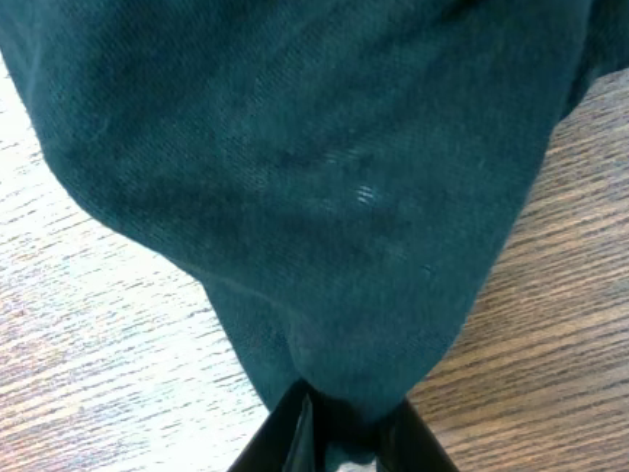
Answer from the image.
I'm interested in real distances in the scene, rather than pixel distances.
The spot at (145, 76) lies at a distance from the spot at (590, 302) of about 0.09 meters.
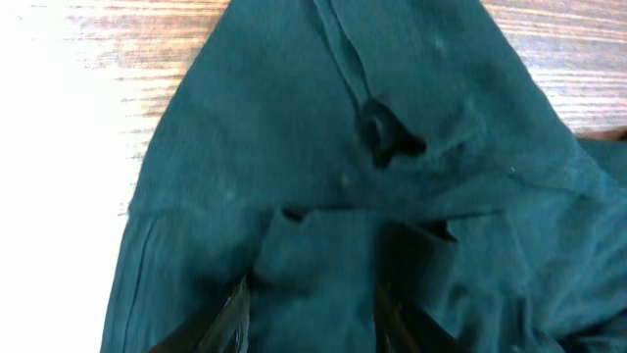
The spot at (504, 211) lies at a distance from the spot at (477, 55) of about 0.07 meters.
